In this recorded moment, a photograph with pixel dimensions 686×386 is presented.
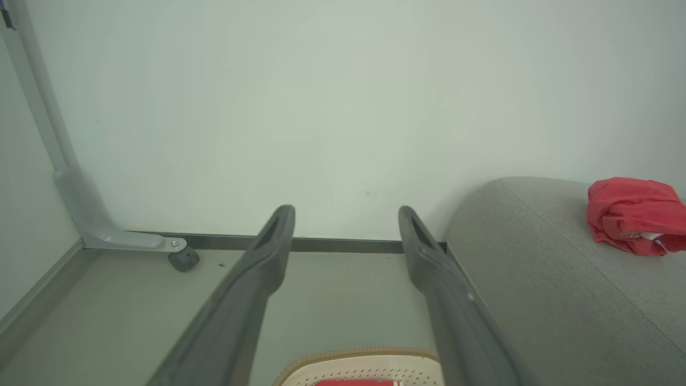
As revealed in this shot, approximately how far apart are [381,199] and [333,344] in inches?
13.91

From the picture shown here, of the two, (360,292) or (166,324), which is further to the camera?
(360,292)

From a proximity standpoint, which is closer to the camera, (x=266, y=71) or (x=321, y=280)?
(x=266, y=71)

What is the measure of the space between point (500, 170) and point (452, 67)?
311 mm

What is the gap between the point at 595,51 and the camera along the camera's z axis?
0.52 metres

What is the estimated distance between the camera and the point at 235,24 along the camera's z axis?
418 mm

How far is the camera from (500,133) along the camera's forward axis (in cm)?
60.6

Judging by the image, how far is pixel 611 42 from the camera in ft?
1.67

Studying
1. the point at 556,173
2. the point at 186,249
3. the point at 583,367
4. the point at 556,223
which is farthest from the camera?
the point at 556,173

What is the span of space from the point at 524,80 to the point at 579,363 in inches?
20.99

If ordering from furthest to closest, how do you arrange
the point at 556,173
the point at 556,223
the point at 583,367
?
the point at 556,173
the point at 556,223
the point at 583,367

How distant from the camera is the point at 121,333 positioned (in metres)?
0.47

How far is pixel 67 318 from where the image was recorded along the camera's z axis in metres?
0.46

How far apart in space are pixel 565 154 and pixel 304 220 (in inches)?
27.83

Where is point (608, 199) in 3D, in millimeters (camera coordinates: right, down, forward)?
(428, -9, 404)

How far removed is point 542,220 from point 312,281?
514 mm

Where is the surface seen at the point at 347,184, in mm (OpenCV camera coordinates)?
(8, -50, 628)

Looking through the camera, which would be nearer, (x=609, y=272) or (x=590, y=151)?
(x=609, y=272)

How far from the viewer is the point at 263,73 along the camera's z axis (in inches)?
18.36

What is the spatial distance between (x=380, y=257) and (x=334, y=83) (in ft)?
1.62

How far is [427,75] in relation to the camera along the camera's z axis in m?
0.51

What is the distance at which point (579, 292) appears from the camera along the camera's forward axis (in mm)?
391

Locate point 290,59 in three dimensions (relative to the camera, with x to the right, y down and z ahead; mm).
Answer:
(-96, -260, 459)
